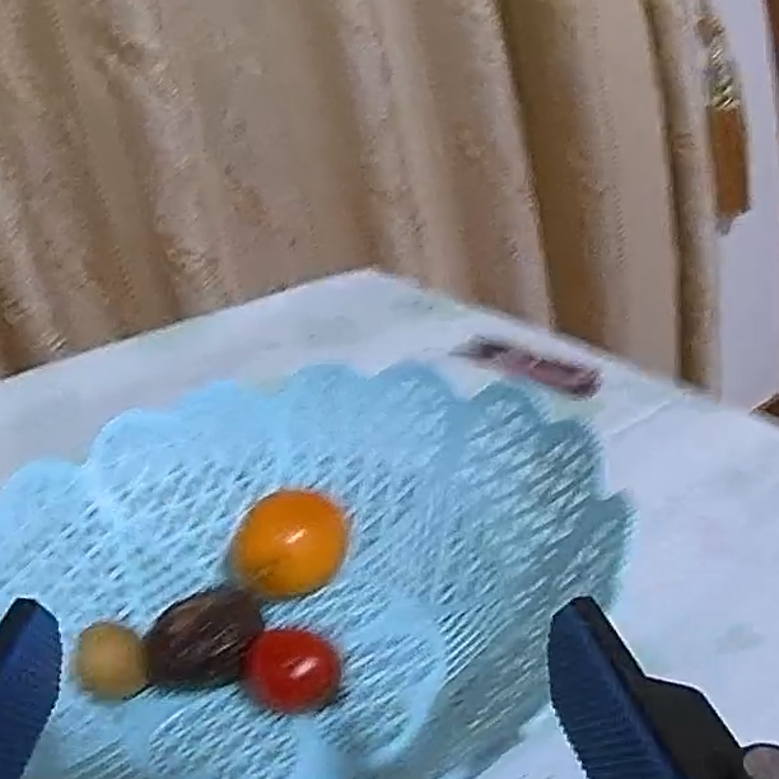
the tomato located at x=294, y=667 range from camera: 21 centimetres.
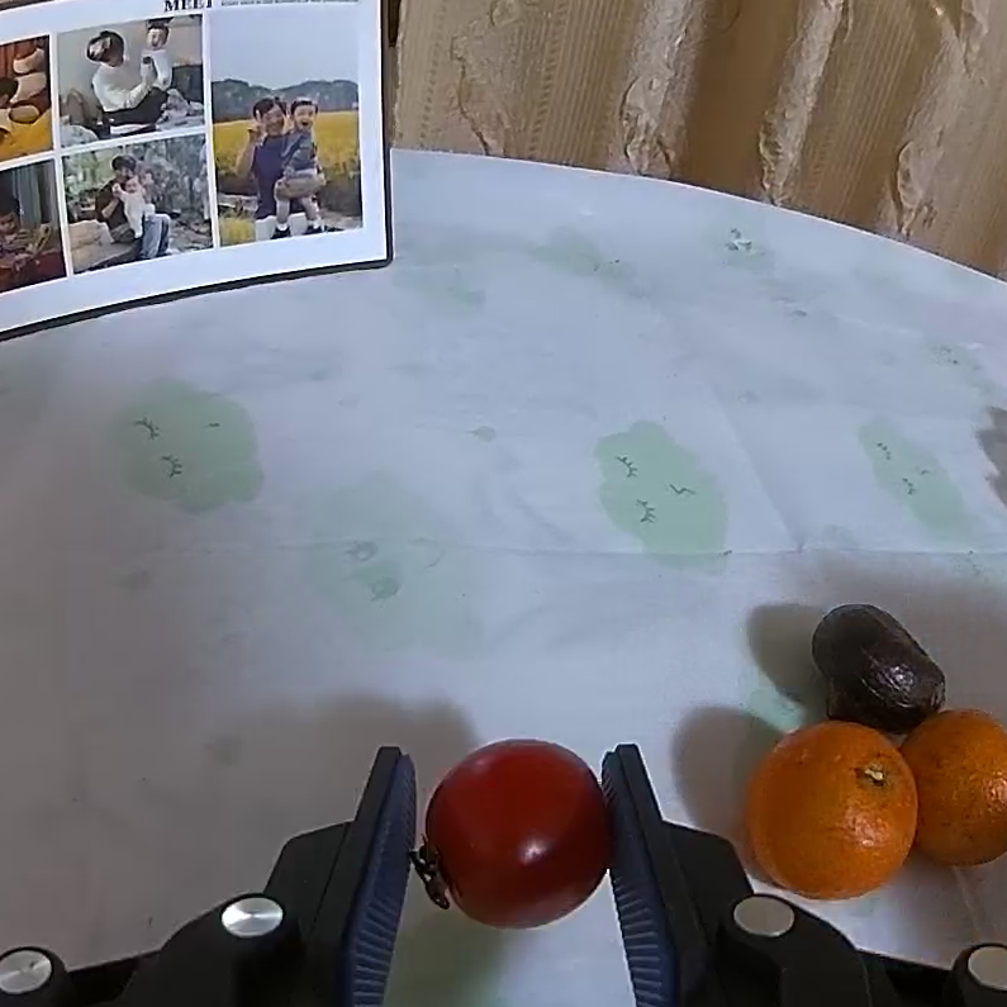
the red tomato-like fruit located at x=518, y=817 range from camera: 11 centimetres.
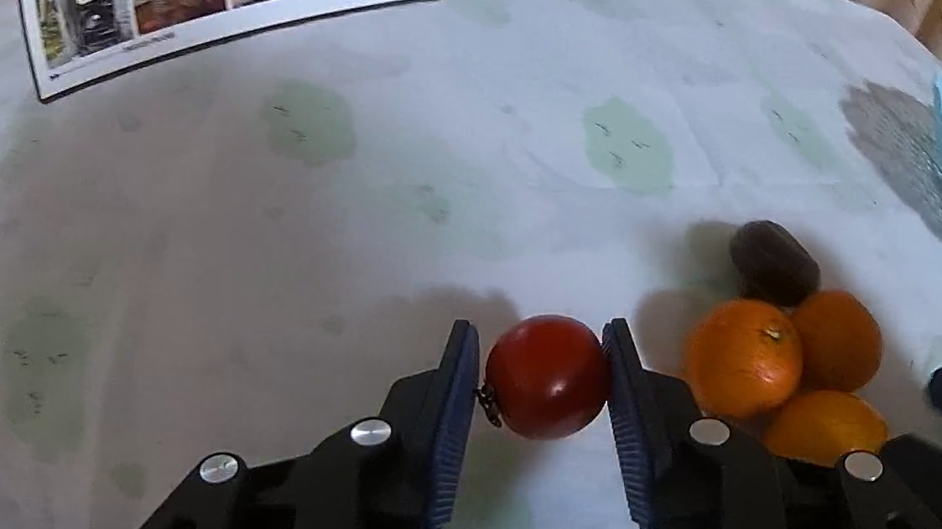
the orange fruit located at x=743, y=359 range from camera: 14 centimetres.
